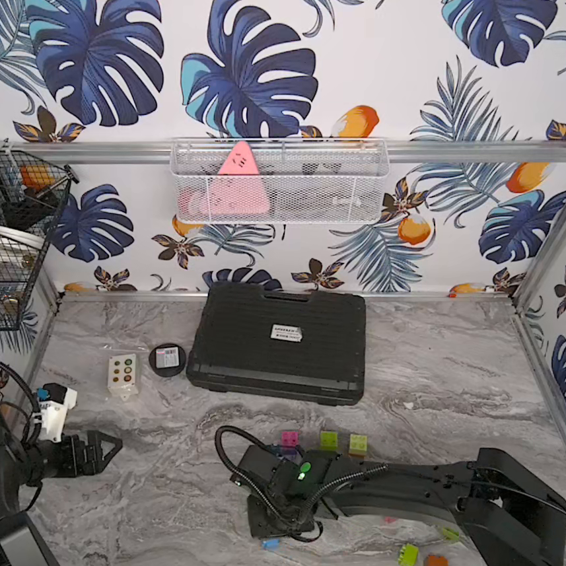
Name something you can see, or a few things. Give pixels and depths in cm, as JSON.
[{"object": "black round tape roll", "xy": [167, 360], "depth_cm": 109.0}, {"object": "black plastic tool case", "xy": [242, 331], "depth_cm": 106.9}, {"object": "orange lego brick", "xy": [434, 565], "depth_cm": 83.7}, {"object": "green lego brick", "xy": [408, 556], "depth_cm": 82.6}]
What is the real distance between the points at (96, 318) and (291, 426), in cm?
56.3
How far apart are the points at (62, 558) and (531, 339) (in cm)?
114.8
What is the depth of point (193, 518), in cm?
89.4
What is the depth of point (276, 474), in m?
0.677
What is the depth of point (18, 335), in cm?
113.3
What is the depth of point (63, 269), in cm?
122.5
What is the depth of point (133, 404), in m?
1.044
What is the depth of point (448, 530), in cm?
51.1
